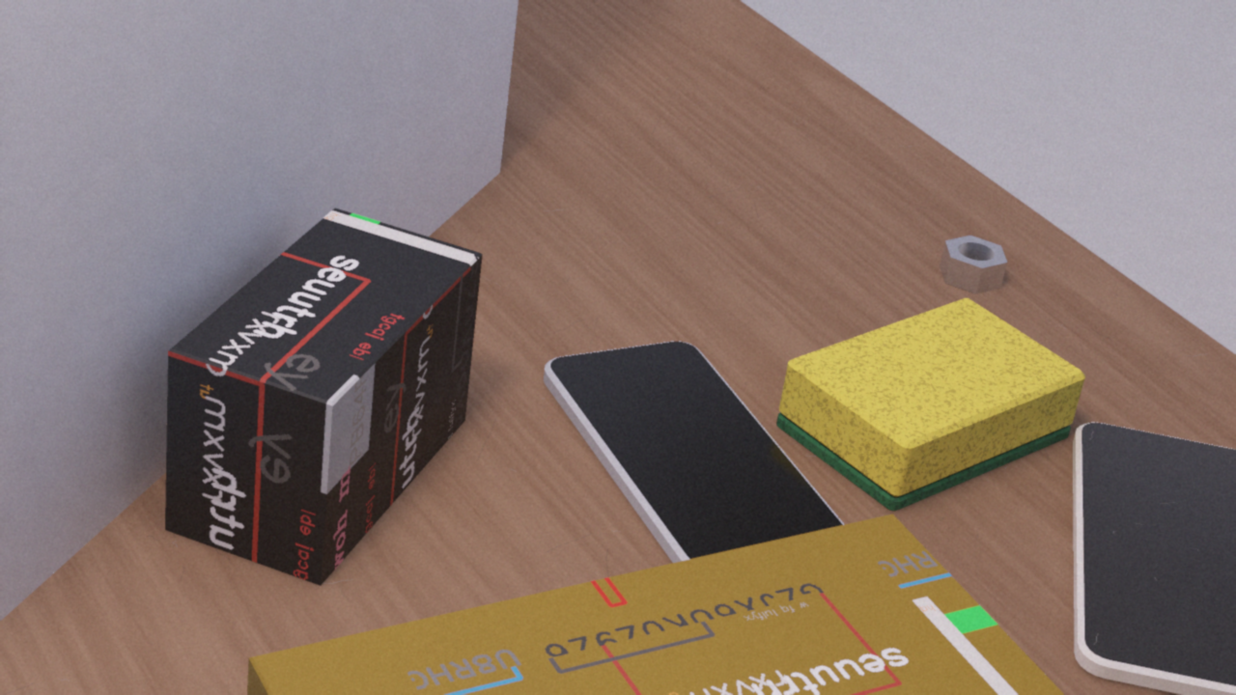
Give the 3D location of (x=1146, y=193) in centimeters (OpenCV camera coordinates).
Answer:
(63.7, -18.6, 263.7)

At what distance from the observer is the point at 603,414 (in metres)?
0.84

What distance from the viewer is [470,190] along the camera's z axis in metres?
0.98

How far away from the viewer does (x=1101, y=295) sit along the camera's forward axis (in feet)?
3.23

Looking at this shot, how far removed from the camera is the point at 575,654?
0.63 metres

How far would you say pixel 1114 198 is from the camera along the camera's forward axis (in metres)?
2.62

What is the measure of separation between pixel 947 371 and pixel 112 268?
1.074 feet

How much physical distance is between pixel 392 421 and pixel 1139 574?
27.5 centimetres

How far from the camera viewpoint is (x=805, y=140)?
3.547 feet

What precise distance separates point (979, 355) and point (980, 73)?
207.4 cm

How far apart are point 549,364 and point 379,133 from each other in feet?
0.38

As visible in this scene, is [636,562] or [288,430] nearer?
[288,430]

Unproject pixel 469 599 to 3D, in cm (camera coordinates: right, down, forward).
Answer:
(-5.1, 8.6, 74.6)

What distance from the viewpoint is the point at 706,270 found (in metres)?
0.96

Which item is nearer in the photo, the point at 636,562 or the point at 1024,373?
the point at 636,562

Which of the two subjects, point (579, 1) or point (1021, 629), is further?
point (579, 1)

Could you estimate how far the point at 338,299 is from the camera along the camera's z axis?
2.482 ft
